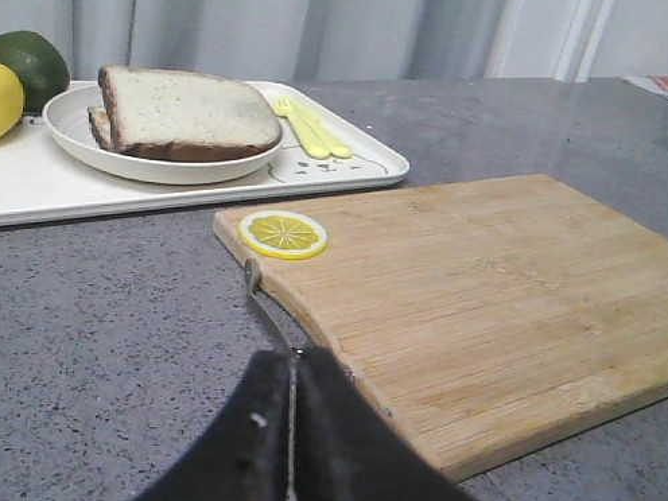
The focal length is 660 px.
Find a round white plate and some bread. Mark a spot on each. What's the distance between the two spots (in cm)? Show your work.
Round white plate: pixel (66, 119), depth ≈ 55.8 cm
Bread: pixel (179, 116), depth ≈ 51.3 cm
Offset across the image ≈ 10.3 cm
Depth offset = 55.8 - 51.3 = 4.5 cm
Distance = sqrt(offset across the image^2 + depth offset^2) = sqrt(10.3^2 + 4.5^2) = 11.2 cm
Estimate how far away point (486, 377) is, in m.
0.331
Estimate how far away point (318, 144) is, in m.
0.617
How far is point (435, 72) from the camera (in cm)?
97.5
